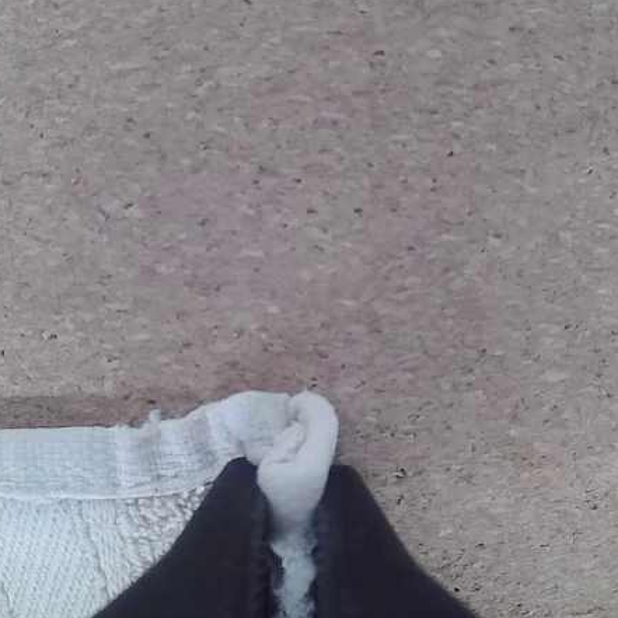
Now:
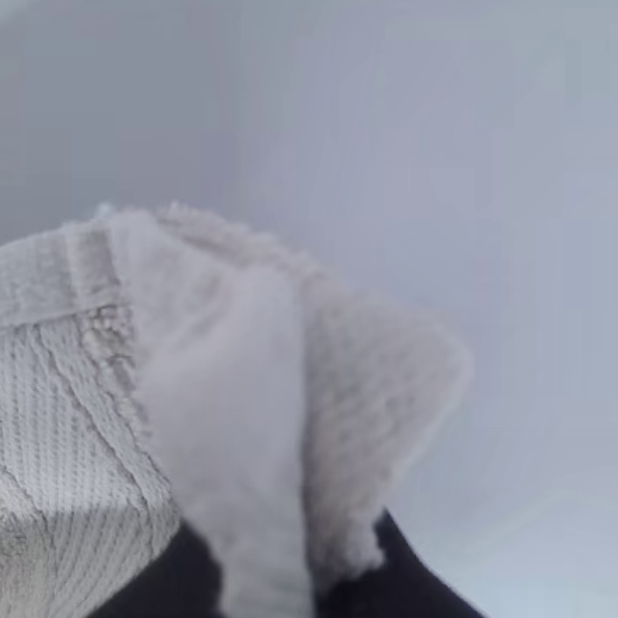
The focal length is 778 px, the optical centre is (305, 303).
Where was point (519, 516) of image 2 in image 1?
out of view
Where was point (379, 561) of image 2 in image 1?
on the gripper
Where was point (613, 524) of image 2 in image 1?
out of view
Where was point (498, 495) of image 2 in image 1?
out of view
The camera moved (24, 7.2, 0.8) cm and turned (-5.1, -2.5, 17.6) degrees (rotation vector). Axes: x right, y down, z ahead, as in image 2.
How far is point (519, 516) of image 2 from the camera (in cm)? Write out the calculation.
Same point in image 1: out of view, so can't triangulate
Depth ≈ 11.9 cm
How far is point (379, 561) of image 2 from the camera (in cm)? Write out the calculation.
Same point in image 1: it moves with the camera, so can't triangulate
Depth ≈ 6.3 cm
